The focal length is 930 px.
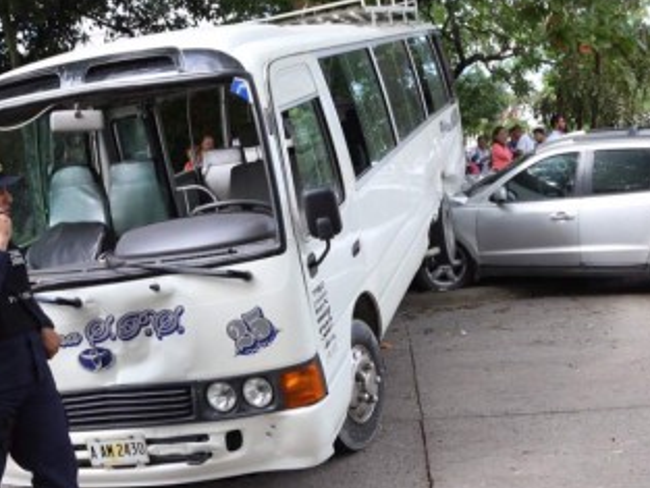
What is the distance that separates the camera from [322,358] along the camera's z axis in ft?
14.6

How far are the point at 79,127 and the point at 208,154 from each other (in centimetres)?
69

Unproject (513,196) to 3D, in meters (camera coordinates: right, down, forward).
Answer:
(1.97, -0.50, 9.58)

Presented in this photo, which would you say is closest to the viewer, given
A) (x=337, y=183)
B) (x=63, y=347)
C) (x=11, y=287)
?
(x=11, y=287)

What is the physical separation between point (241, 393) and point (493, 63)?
2293 centimetres

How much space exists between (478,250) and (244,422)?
5824 mm

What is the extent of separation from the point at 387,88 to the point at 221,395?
144 inches

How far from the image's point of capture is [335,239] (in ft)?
16.2

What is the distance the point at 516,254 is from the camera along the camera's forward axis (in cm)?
949

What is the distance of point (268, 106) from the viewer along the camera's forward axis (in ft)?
14.9

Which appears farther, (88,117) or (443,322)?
(443,322)

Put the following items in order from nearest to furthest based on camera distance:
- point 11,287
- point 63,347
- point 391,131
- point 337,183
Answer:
point 11,287
point 63,347
point 337,183
point 391,131

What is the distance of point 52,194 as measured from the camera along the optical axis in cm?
492

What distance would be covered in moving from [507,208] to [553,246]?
2.05ft

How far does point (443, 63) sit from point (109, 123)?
6.38m

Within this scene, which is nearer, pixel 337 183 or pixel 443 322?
pixel 337 183

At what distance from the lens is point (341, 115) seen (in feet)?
18.9

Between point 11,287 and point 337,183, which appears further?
point 337,183

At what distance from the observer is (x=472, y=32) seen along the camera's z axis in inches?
910

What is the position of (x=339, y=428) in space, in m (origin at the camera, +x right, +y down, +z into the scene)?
(0.08, 0.95, 4.73)

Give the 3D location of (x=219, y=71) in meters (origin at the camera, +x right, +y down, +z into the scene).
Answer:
(-0.51, -0.83, 4.47)

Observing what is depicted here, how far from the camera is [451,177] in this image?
9.71m

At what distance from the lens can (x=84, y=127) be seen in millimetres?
4876
